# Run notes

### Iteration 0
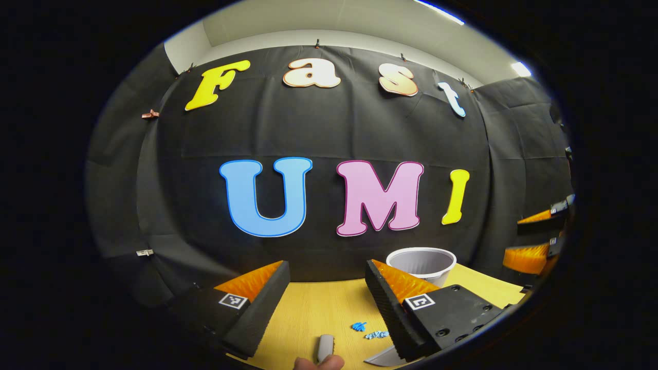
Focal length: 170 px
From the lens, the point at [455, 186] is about 55cm away.

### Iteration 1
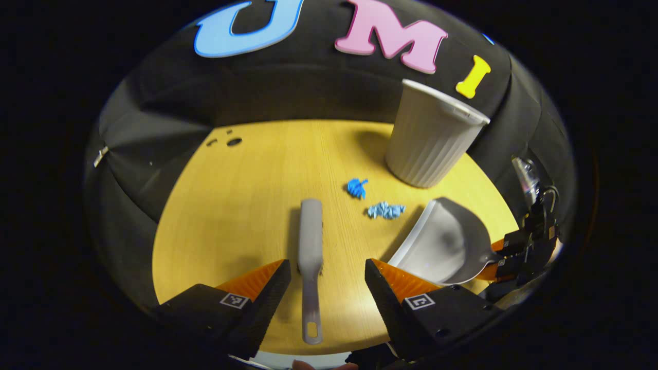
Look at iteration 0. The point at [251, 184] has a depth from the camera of 49cm.
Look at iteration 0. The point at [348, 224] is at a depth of 53cm.
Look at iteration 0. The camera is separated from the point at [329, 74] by 50cm.
